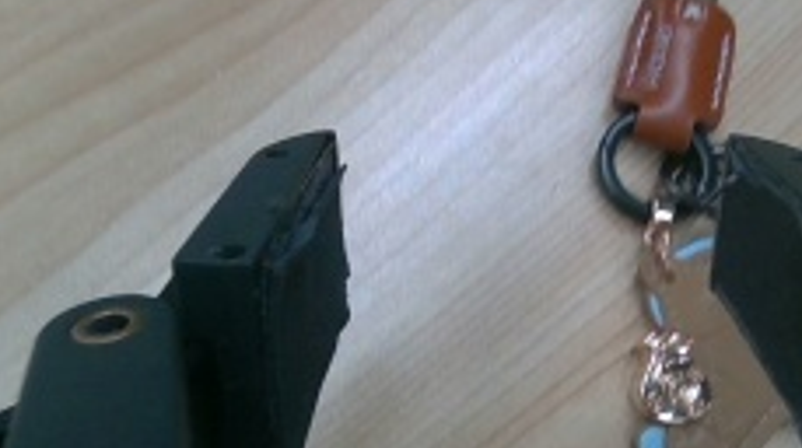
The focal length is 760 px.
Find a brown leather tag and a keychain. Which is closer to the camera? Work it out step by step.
Brown leather tag: pixel (681, 36), depth ≈ 18.1 cm
Keychain: pixel (709, 404), depth ≈ 15.8 cm
Compare the depths: 15.8 < 18.1
Closer: keychain
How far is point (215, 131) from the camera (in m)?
0.168
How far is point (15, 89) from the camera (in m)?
0.165
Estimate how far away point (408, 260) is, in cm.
16.3
